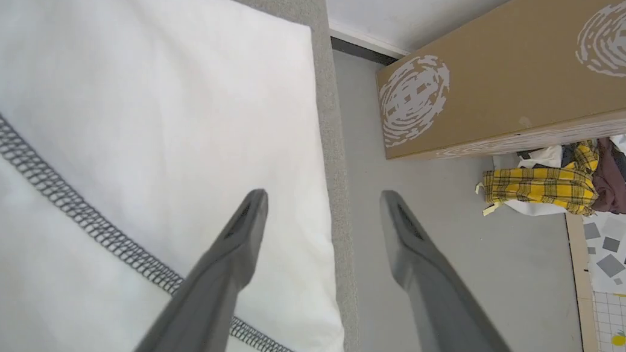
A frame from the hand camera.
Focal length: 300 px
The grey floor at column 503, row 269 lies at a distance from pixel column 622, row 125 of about 66.3 centimeters.
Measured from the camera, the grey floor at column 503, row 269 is 101.8 centimeters away.
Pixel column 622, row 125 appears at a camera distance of 51.2 centimeters.
